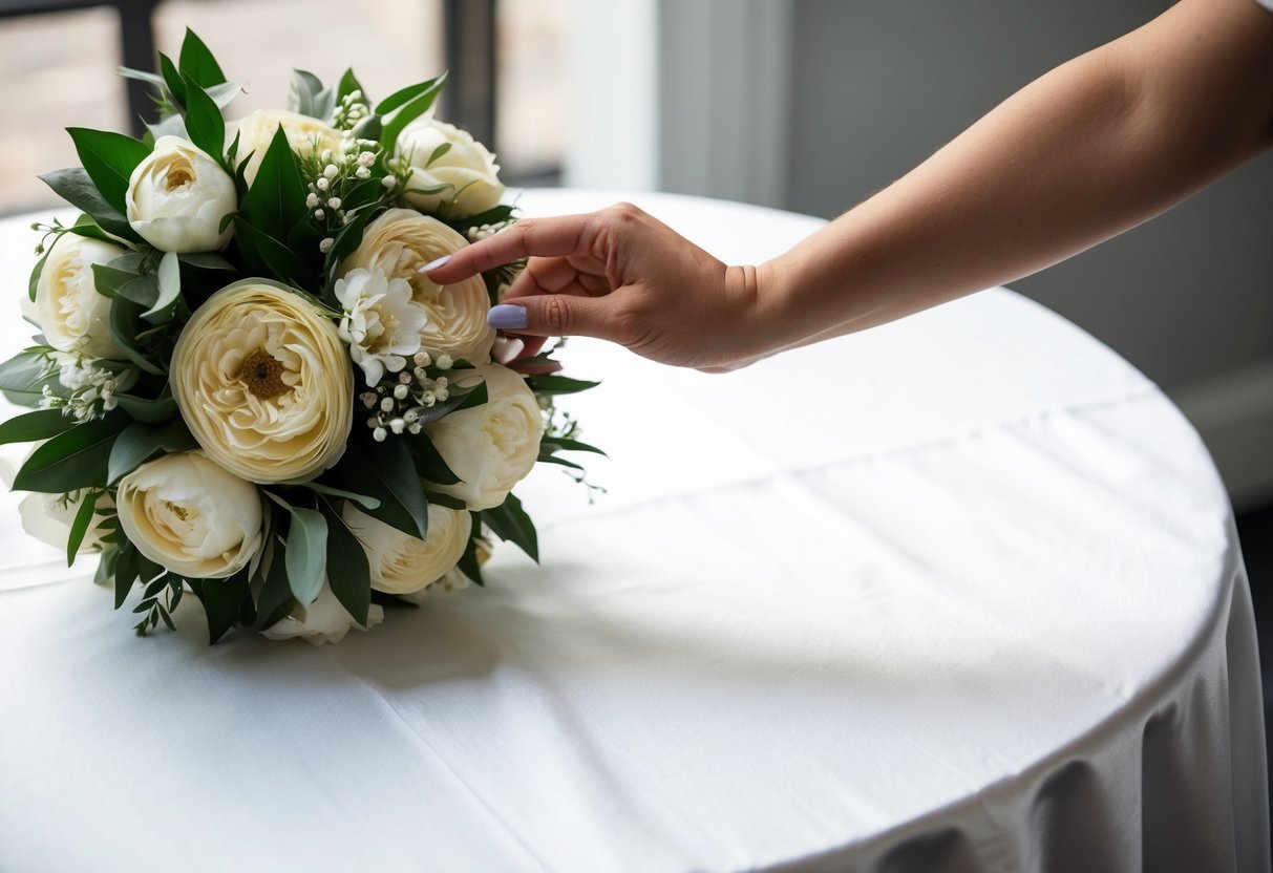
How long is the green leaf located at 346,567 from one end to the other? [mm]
63
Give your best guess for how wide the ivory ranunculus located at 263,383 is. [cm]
8.0
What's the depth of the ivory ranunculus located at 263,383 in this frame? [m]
0.923
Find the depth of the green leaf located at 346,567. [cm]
96.4
